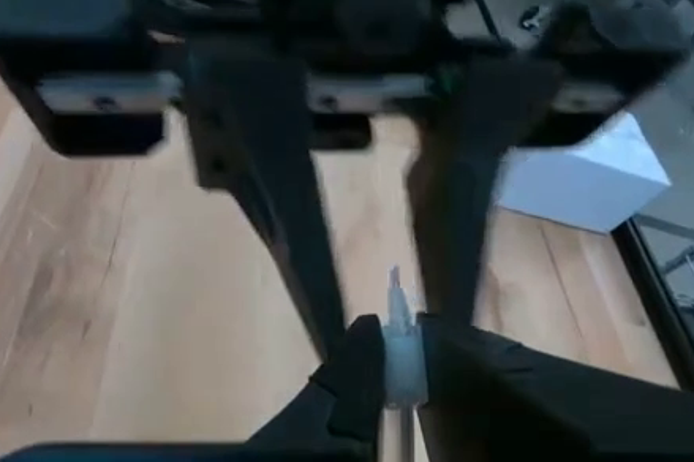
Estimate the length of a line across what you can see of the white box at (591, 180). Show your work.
Actual size ~ 14.6 cm
Endpoints: (508, 208), (657, 159)
Size in pixels = sqrt((657 - 508)**2 + (208 - 159)**2) = 157 px
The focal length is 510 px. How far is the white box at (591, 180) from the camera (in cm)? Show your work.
Depth = focal length * actual size / size in pixels = 510 * 14.6 / 157 = 47.4 cm
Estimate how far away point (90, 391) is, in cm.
25.2
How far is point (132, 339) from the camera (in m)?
0.274
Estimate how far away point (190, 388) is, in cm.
27.2
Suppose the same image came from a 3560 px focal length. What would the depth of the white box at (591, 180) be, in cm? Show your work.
Depth = focal length * actual size / size in pixels = 3560 * 14.6 / 157 = 331.1 cm
